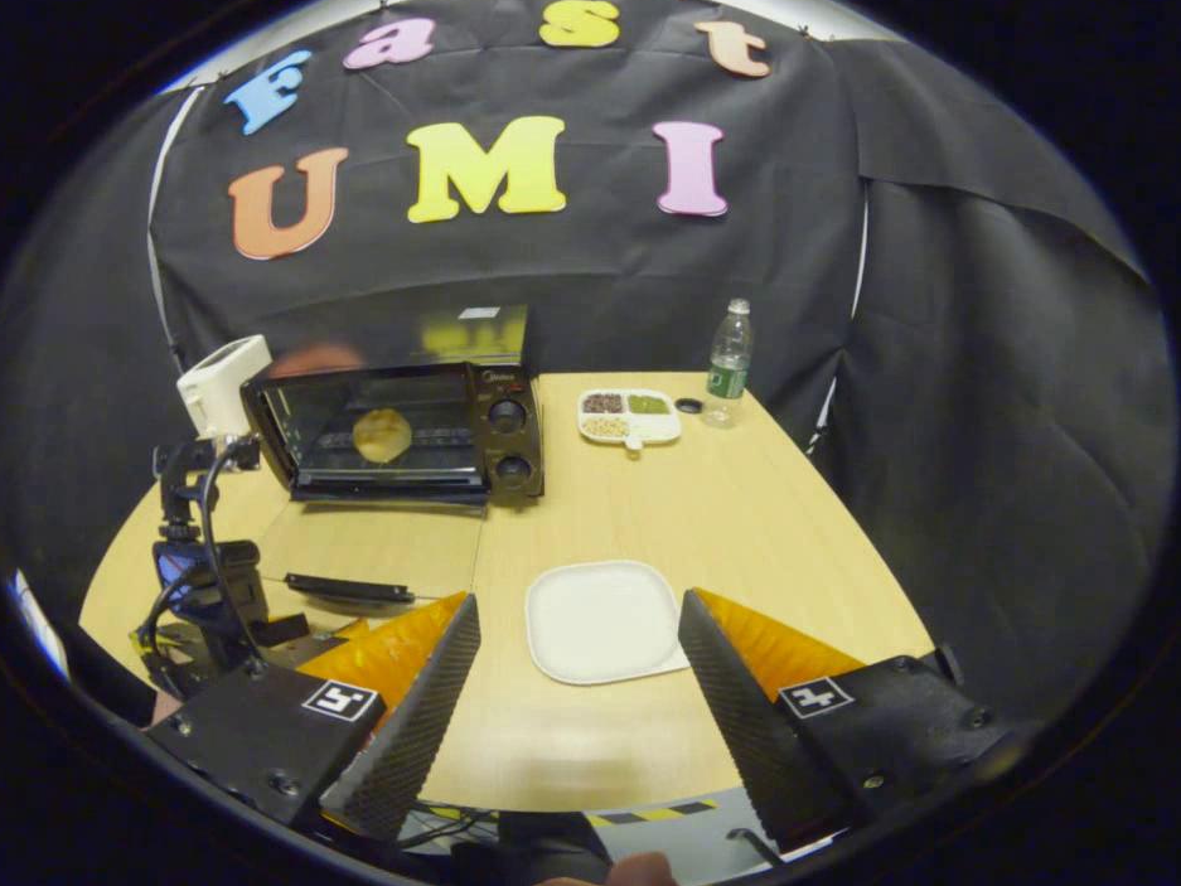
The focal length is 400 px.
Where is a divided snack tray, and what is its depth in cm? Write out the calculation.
Pixel: (629, 416)
Edges: (577, 419), (679, 419)
Apparent span = 679 - 577 = 102 px
True span ~ 15.9 cm
Distance from the camera = focal length * true span / apparent span = 400 * 15.9 / 102 = 62.4 cm
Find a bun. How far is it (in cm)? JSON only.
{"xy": [382, 435], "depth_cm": 46.4}
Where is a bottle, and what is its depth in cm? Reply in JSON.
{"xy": [729, 359], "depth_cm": 56.0}
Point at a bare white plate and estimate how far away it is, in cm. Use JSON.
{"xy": [605, 620], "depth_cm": 33.9}
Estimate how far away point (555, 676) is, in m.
0.28
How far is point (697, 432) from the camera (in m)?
0.60
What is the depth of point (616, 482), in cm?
51.1
